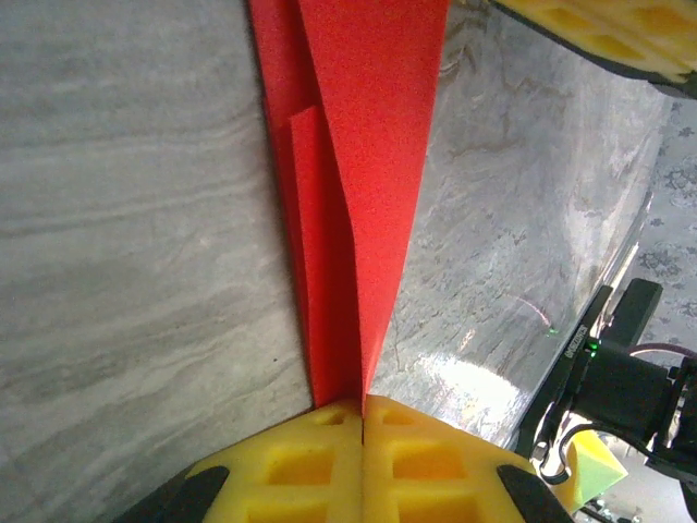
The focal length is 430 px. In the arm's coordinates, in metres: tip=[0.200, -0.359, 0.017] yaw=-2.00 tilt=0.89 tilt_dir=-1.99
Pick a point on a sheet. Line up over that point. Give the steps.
Sheet: pixel (376, 163)
Going straight down, the gripper lands at: (343, 413)
Offset right in the image: about 0.005 m
Offset up in the image: about 0.055 m
Image right, in the arm's axes = (cos(yaw), sin(yaw)) = (cos(-2.00), sin(-2.00)) = (-0.416, -0.909)
Image up, in the arm's axes = (-sin(yaw), cos(yaw)) = (0.909, -0.416)
Move = offset right * image right + offset up * image up = 0.005 * (-0.416, -0.909) + 0.055 * (0.909, -0.416) = (0.048, -0.027) m
Target = tip + move = (0.200, -0.359) + (0.048, -0.027) = (0.248, -0.386) m
Distance to move = sqrt(0.048^2 + (-0.027)^2) = 0.055 m
Lined up before moving (within 0.02 m)? 0.055 >= 0.02, so no
